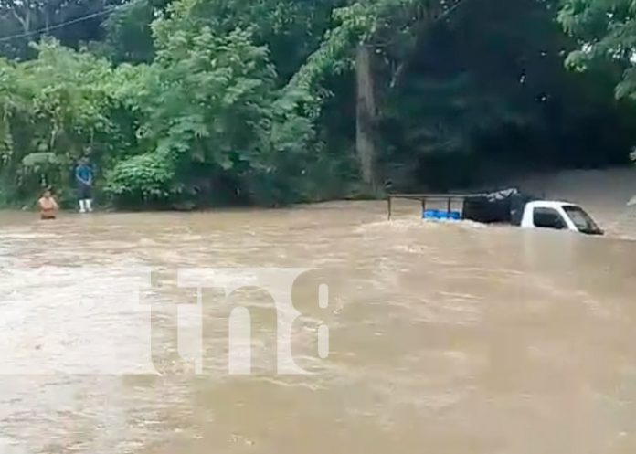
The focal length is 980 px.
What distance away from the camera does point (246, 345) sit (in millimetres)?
8539

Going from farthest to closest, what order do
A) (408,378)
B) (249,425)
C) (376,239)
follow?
(376,239) → (408,378) → (249,425)

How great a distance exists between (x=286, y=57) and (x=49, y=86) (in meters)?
7.71

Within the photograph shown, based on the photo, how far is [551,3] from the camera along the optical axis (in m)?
29.9

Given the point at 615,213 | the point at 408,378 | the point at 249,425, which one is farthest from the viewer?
the point at 615,213

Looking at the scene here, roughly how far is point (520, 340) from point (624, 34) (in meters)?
11.3

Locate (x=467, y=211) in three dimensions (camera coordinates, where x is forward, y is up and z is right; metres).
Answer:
(19.73, 0.31, 3.00)

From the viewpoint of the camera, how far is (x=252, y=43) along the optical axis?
1074 inches

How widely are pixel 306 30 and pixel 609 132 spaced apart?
36.6ft

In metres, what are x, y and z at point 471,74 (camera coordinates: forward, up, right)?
(31.45, 4.88, 4.93)

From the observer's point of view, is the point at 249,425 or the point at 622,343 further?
the point at 622,343

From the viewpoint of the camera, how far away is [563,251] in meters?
14.4

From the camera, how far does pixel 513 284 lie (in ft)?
39.3

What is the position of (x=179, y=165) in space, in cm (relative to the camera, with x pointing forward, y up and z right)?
(2469, 154, -348)

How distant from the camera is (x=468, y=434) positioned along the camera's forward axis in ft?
20.1

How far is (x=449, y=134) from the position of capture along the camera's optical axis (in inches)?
1208

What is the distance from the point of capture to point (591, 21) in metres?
18.7

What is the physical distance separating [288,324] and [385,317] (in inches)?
42.7

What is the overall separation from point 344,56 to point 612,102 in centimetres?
949

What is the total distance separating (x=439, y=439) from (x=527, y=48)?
27.1 meters

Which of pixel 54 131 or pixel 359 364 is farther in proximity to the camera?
pixel 54 131

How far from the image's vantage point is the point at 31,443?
19.6 feet

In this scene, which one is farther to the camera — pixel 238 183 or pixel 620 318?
pixel 238 183
